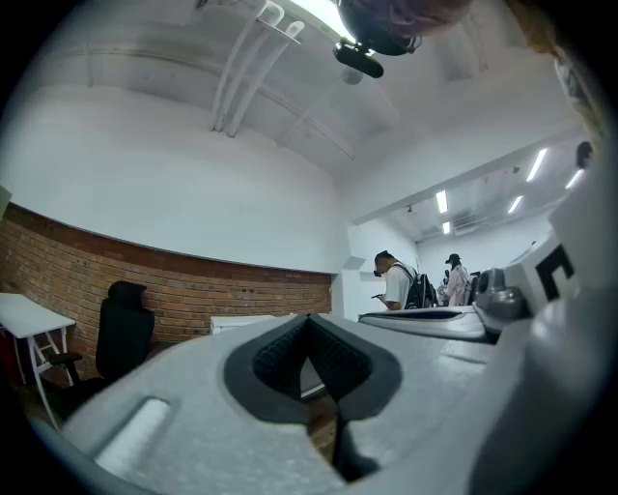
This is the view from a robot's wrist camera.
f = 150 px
the spot at pixel column 298, row 226 to the spot at pixel column 350, row 191 straight line (m): 1.0
the spot at pixel column 218, row 144 to the spot at pixel column 256, row 240 straight line (m): 1.1
the spot at pixel column 410, row 129 to the spot at pixel column 302, row 173 straight line (m): 1.6
the spot at pixel column 218, row 144 depth (from camera) (m): 1.2
the spot at pixel column 350, row 191 camera distance (m): 2.1
the spot at pixel column 298, row 226 z distance from camera (m): 1.7
